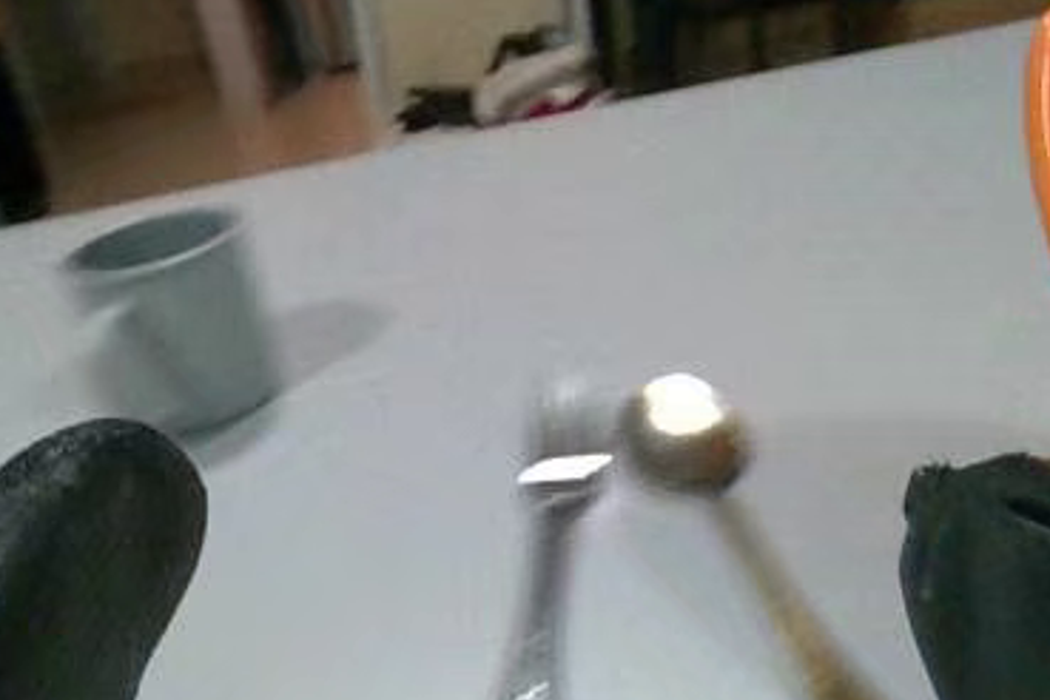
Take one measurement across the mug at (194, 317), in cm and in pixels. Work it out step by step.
Physical size ≈ 5.9 cm
Edge pixels: (111, 342), (256, 300)
Apparent size = √((256 - 111)² + (342 - 300)²) = 151 px
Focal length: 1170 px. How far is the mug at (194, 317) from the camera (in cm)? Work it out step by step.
Depth = focal length × physical size / apparent size = 1170 × 5.9 / 151 = 45.7 cm
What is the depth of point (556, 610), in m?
0.34
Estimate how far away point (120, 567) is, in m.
0.09
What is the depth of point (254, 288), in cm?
47.3
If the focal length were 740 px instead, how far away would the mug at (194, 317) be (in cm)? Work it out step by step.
Depth = focal length × physical size / apparent size = 740 × 5.9 / 151 = 28.9 cm
